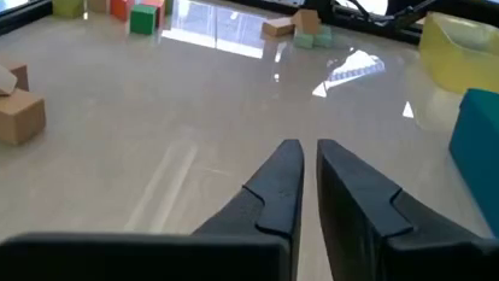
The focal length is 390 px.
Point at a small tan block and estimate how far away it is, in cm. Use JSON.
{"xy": [13, 112], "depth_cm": 29.5}
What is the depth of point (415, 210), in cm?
6.5
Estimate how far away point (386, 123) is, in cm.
44.5
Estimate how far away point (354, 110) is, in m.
0.460
